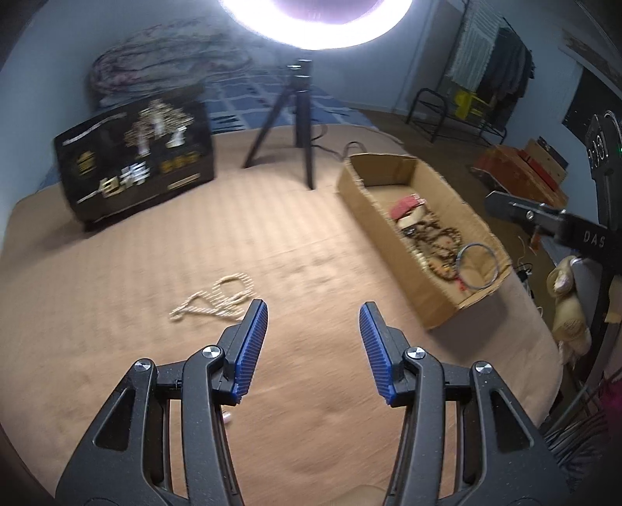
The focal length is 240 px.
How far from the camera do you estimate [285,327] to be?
0.738 ft

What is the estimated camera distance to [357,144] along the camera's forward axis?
50.9 centimetres

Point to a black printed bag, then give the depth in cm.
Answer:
[136, 175], 24.8 cm

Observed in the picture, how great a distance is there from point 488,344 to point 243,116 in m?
0.707

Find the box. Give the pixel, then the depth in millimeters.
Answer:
(373, 202), 270 millimeters

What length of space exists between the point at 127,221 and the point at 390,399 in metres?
0.360

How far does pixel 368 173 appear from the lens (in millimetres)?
371

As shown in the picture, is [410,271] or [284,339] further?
[410,271]

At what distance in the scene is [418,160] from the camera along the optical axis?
1.265 feet

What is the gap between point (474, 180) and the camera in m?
1.334

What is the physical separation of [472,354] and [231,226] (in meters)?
0.351

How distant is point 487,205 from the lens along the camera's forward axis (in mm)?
139

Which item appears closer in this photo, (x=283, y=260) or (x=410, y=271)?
(x=410, y=271)

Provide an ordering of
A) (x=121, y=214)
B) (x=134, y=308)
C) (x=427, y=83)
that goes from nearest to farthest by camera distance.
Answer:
1. (x=134, y=308)
2. (x=121, y=214)
3. (x=427, y=83)

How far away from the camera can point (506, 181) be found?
1163 millimetres

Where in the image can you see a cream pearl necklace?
[216, 299]

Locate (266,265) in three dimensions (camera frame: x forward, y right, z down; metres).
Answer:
(0.267, -0.051, 0.022)

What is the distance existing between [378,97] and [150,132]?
201.3 centimetres

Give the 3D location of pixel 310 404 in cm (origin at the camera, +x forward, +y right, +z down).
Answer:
(18.1, -0.1, 14.1)

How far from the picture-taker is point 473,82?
52.28 inches
